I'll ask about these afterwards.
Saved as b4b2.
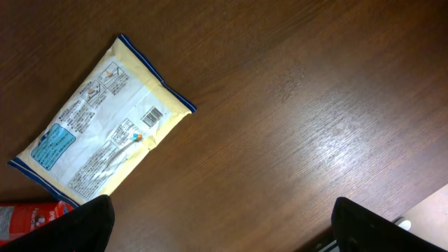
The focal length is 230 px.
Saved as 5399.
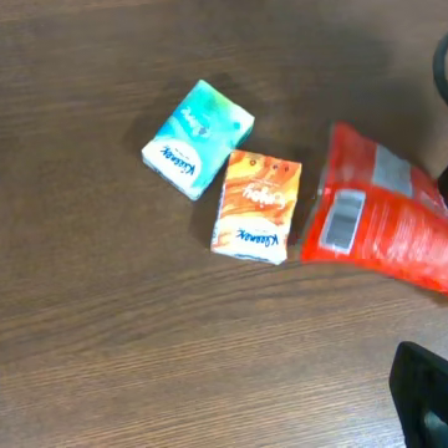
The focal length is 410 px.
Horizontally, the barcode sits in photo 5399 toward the right.
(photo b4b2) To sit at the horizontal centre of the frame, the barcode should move right.
